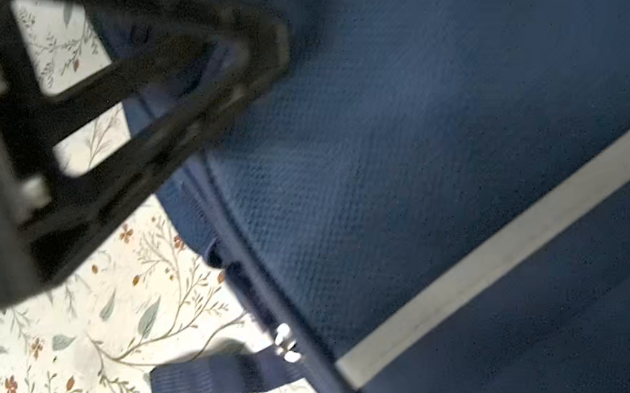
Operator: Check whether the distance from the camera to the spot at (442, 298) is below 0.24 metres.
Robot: yes
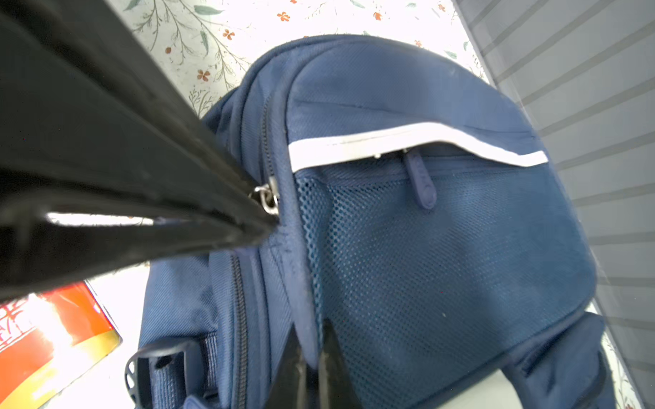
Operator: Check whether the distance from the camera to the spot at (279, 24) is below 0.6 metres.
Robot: yes
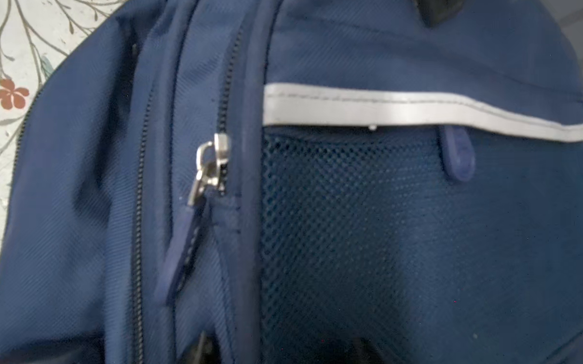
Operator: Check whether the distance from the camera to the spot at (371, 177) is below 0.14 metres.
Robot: yes
